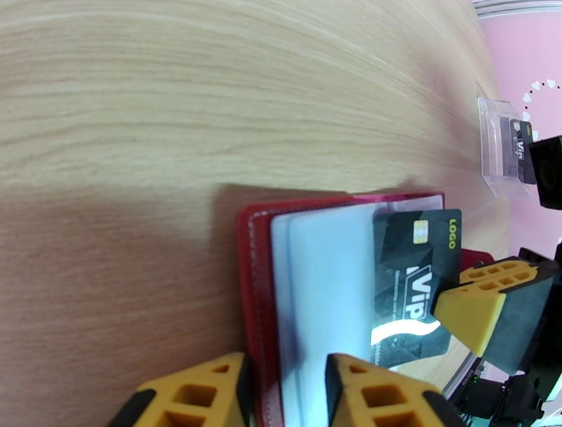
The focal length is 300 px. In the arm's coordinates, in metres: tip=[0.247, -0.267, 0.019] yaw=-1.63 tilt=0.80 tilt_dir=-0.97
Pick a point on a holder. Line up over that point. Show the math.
Holder: at (256, 281)
Going straight down, the gripper lands at: (285, 361)
Gap right in the image ≈ -0.011 m
Gap up in the image ≈ 0.030 m
Image right, in the arm's axes = (cos(yaw), sin(yaw)) = (cos(-1.63), sin(-1.63)) = (-0.059, -0.998)
Image up, in the arm's axes = (-sin(yaw), cos(yaw)) = (0.998, -0.059)
Move = gap right * image right + gap up * image up = -0.011 * (-0.059, -0.998) + 0.030 * (0.998, -0.059) = (0.031, 0.009) m
Target = tip + move = (0.247, -0.267) + (0.031, 0.009) = (0.278, -0.258) m
Length of the move = sqrt(0.031^2 + 0.009^2) = 0.032 m
Lined up before the move (within 0.02 m)? 0.032 >= 0.02, so no
